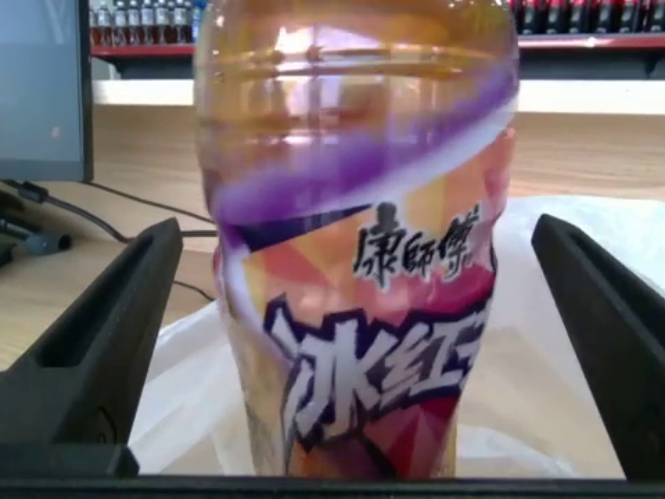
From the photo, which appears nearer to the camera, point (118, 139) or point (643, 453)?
point (643, 453)

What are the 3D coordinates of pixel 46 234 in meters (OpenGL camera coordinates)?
(-0.305, 0.015, -0.478)

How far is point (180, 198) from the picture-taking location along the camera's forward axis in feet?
1.549

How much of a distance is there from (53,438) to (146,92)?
334mm

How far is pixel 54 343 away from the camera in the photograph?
3.07 inches

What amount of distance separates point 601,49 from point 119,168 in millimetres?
472

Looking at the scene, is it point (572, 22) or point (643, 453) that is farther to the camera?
point (572, 22)

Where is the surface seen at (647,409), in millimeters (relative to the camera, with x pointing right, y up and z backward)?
(54, -27, -78)

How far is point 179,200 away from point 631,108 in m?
0.396

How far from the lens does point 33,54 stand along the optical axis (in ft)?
1.062

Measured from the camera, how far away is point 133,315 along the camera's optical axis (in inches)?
3.54

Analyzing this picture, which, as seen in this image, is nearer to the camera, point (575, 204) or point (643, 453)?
point (643, 453)

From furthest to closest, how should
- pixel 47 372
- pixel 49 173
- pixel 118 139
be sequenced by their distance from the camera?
1. pixel 118 139
2. pixel 49 173
3. pixel 47 372

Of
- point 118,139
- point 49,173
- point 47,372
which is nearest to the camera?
point 47,372

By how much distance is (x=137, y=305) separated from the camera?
0.092 m

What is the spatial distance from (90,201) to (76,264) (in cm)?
8.1

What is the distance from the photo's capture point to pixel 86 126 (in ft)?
1.116

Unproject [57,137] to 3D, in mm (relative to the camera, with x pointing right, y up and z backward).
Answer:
(-204, 83, -332)

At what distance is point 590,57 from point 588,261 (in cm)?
38.5

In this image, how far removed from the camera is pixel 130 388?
0.288ft

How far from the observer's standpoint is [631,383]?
0.083 metres

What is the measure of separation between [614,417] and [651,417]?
0.038ft

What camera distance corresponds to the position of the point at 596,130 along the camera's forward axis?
0.352m
